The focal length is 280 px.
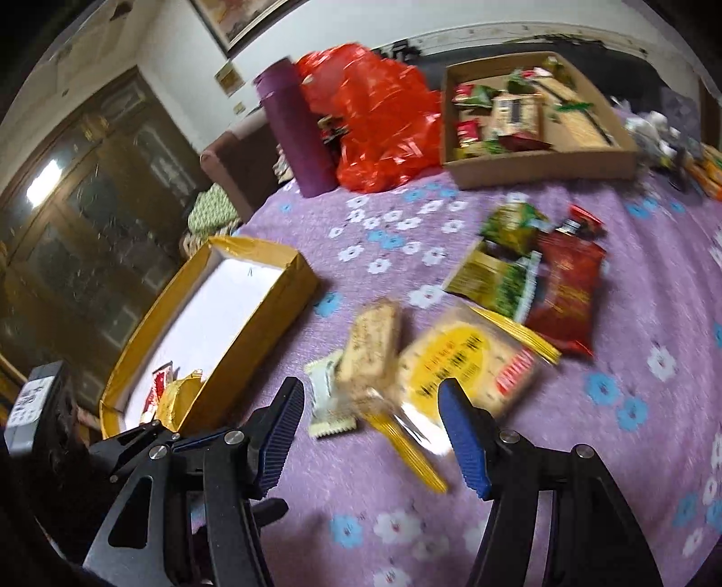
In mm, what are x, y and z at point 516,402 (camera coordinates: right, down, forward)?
(84, 52, 135)

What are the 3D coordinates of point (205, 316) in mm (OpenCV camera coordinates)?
(-207, 7, 310)

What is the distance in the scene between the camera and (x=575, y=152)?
0.161m

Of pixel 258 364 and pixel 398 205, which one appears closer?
pixel 258 364

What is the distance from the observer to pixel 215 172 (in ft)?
3.595

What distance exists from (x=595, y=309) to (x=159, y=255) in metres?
3.358

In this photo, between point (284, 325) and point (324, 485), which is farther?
point (284, 325)

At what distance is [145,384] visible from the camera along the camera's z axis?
0.927 ft

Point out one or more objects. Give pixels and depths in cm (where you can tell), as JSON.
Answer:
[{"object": "clear yellow-labelled biscuit pack", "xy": [456, 366]}, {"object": "tan cracker bar", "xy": [370, 352], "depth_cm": 17.1}, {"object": "white packet", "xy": [326, 401], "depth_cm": 16.9}, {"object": "purple bottle", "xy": [293, 126], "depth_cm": 31.3}, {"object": "red plastic bag", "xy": [379, 118], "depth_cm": 27.8}]

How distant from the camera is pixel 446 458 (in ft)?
0.441

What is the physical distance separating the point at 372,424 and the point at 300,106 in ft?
1.267

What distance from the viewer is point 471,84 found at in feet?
1.006

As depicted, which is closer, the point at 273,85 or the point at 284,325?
the point at 284,325

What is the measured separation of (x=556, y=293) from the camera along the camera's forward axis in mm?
132

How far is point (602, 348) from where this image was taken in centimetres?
12.6

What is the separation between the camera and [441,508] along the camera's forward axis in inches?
4.62

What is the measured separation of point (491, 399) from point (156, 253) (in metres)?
3.306

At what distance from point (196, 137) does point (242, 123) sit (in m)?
2.091
